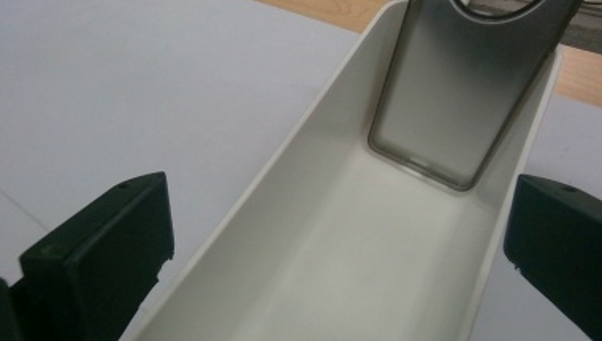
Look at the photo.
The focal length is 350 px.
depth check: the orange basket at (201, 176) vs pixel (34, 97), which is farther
Not in frame
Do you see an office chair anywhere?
Nope
At what distance from the camera does the bin at (319, 240) appear?
Approximately 0.225 meters
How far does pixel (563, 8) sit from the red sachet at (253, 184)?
No red sachet in view
